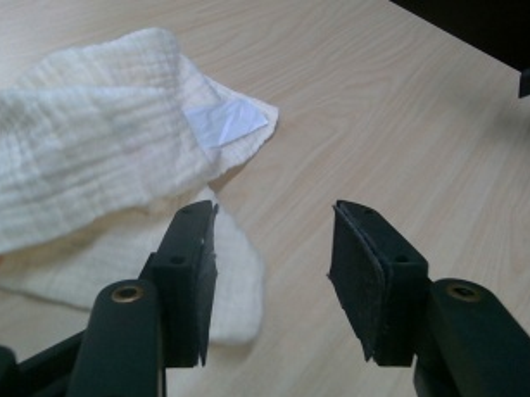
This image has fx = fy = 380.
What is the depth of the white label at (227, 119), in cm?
28.0
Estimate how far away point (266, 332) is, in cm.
19.0
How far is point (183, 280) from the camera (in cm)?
7.3
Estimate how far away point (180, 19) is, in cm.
36.0
